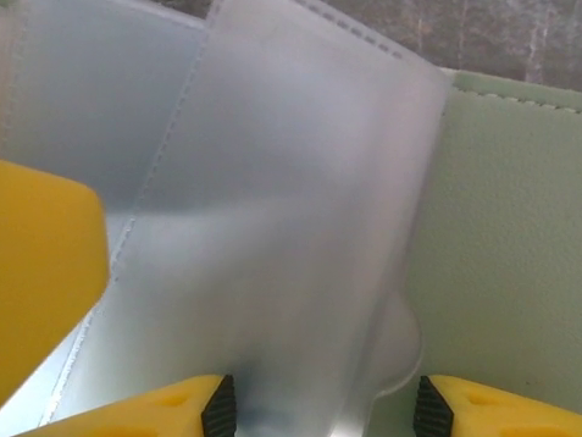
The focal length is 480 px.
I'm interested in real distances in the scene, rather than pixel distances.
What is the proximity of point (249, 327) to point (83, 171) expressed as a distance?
0.145 ft

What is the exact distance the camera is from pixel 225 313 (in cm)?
9.0

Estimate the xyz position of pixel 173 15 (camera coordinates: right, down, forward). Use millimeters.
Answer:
(-23, -40, 94)

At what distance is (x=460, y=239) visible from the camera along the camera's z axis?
3.35 inches

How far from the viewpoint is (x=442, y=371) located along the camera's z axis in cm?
8.8

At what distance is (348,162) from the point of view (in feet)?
0.27

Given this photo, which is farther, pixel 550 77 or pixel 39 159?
pixel 39 159

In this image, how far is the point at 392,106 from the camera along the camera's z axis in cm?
8.0

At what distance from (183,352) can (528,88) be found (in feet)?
0.26

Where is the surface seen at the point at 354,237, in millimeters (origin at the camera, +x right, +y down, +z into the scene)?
(11, 3, 83)

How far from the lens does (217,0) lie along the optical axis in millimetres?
92

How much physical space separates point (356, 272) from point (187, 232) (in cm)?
3.2

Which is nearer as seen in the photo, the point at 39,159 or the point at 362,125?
the point at 362,125

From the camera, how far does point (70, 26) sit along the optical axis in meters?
0.10

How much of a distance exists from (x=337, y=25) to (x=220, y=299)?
0.05 meters

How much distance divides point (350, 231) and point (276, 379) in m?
0.03

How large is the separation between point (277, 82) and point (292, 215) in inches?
0.91

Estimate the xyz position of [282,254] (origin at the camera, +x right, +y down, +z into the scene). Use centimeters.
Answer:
(-0.1, 0.6, 8.5)

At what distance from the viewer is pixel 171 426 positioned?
0.233ft

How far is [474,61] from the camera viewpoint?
8.1 centimetres

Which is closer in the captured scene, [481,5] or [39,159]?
[481,5]
